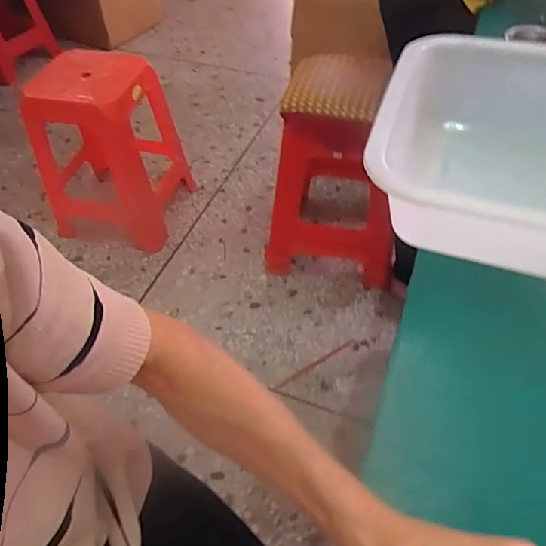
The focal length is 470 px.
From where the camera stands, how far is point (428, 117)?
1.806 feet

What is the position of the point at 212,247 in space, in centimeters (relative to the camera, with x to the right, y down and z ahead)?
(-20.0, -8.3, 154.5)

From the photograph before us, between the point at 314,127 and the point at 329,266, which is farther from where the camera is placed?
the point at 329,266

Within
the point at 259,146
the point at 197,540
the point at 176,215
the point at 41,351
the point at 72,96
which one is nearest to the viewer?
the point at 41,351

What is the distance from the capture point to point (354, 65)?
1202 mm

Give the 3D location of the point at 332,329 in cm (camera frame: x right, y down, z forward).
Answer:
(16.7, 15.7, 130.9)

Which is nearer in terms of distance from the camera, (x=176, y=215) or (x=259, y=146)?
(x=176, y=215)

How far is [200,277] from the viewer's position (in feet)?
4.794

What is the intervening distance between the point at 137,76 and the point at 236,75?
1252mm

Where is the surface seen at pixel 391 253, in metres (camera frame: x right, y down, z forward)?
(0.336, -0.054, 1.328)

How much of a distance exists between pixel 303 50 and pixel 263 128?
737 millimetres

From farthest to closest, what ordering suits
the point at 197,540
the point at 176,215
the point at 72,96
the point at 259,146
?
the point at 259,146 → the point at 176,215 → the point at 72,96 → the point at 197,540

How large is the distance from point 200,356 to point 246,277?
1.117 m

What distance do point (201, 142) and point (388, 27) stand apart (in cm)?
116.5

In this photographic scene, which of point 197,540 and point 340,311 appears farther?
point 340,311

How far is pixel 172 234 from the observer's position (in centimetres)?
158.9

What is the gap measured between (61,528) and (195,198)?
1.440 metres

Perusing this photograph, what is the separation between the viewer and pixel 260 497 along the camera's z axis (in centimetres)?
102.9

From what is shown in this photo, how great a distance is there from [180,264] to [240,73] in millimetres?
1369

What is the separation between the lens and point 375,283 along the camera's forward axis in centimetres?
139.7

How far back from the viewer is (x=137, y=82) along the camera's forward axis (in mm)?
1310

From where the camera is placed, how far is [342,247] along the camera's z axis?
1383 millimetres

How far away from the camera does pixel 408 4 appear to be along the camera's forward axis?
0.861 metres
